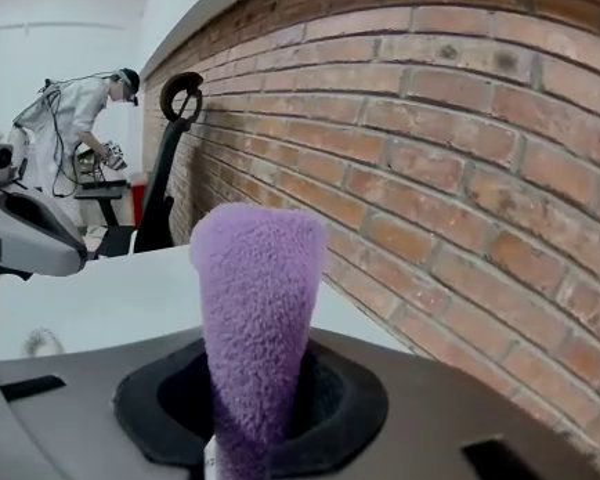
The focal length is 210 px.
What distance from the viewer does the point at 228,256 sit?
0.061 meters

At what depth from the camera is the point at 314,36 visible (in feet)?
1.103

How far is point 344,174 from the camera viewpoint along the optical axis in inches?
14.89

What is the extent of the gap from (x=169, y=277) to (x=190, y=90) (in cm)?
63.5

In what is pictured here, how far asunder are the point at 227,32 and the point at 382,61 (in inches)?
25.24

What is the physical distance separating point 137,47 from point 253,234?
321.4cm

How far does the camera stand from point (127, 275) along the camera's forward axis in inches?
11.32

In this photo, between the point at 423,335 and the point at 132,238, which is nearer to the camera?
the point at 423,335

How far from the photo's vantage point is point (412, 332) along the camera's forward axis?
1.118 ft

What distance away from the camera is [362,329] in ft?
1.190

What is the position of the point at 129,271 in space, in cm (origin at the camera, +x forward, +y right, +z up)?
(29.6, -30.0, -6.5)

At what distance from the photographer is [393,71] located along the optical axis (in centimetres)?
27.4

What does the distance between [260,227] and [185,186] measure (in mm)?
1097

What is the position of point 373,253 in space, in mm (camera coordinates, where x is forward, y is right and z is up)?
(370, 130, -25)

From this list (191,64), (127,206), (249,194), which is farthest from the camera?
(127,206)

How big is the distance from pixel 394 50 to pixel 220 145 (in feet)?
1.961

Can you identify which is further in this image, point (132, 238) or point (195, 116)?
point (132, 238)

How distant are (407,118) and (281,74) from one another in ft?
1.079

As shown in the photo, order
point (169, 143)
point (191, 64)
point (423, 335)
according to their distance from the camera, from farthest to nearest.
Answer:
point (191, 64) → point (169, 143) → point (423, 335)

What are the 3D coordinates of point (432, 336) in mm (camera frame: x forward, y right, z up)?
(319, 222, -160)

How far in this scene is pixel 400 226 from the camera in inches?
13.06

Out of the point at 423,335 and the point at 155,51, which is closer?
the point at 423,335

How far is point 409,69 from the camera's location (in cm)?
25.7
